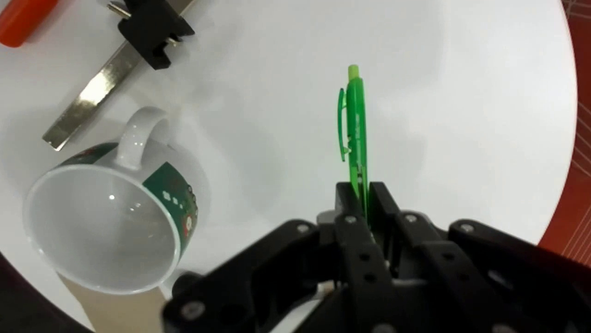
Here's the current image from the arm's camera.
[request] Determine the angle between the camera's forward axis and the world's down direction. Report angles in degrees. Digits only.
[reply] 25
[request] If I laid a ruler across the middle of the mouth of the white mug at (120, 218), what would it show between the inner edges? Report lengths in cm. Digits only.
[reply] 10.7
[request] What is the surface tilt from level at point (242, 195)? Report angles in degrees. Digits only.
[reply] 0
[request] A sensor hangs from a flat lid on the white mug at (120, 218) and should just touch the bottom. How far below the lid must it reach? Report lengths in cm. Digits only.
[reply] 7.7
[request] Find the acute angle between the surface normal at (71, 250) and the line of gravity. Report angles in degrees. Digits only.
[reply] 75
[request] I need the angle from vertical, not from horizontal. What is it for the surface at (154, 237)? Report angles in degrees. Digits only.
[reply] 22
